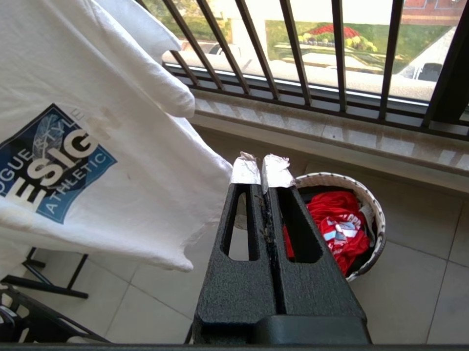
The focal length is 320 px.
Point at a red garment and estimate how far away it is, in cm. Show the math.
Pixel: (331, 206)
Opposite edges: (326, 192), (359, 254)
Span in pixels = √((359 - 326)² + (254 - 192)²) = 70 px
Physical span ≈ 21.5 cm
Distance = focal length × physical span / span in pixels = 320 × 21.5 / 70 = 98.3 cm
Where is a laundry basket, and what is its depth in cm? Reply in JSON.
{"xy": [331, 182], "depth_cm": 104.0}
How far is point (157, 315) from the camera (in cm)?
135.9
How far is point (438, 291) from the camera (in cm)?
105.2
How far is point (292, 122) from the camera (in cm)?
119.1
